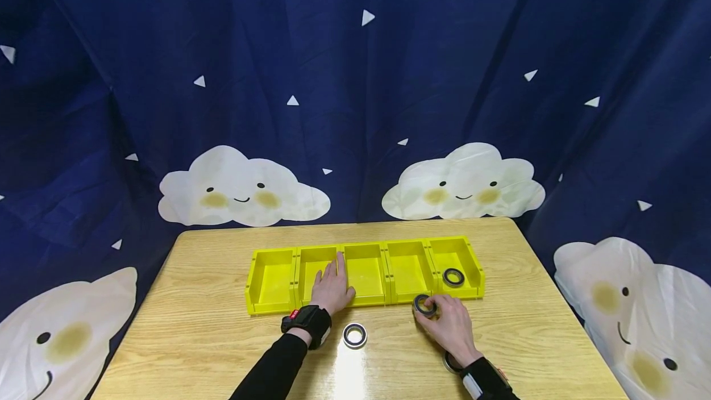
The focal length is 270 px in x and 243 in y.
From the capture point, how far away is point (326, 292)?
538 mm

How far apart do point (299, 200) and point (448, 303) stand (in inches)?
17.82

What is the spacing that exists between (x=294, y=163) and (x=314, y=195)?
117 millimetres

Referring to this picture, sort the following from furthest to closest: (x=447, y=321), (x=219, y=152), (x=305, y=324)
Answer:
(x=219, y=152)
(x=447, y=321)
(x=305, y=324)

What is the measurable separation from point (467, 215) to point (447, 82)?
1.493 ft

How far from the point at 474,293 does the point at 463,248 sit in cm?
11.7

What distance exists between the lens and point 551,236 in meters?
0.704

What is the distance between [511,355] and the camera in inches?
21.90

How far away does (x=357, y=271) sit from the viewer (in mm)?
693

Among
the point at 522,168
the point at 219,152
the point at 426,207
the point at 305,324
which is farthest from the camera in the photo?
the point at 426,207

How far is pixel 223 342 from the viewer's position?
57.7 centimetres

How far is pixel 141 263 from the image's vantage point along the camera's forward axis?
0.626 metres

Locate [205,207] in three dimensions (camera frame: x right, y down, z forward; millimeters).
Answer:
(-408, 23, 735)

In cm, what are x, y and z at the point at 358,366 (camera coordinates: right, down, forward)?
(0.6, 36.6, 54.0)

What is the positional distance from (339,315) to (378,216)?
0.315 m

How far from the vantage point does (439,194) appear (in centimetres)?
74.6

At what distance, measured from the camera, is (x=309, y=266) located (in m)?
0.708

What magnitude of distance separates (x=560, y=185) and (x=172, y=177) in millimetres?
926

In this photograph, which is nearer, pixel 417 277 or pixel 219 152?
pixel 219 152

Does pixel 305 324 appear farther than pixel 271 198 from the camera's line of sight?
No

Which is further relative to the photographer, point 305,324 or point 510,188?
point 510,188

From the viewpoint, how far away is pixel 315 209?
2.501ft

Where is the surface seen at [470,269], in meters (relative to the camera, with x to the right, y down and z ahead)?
(0.275, 0.186, 0.658)
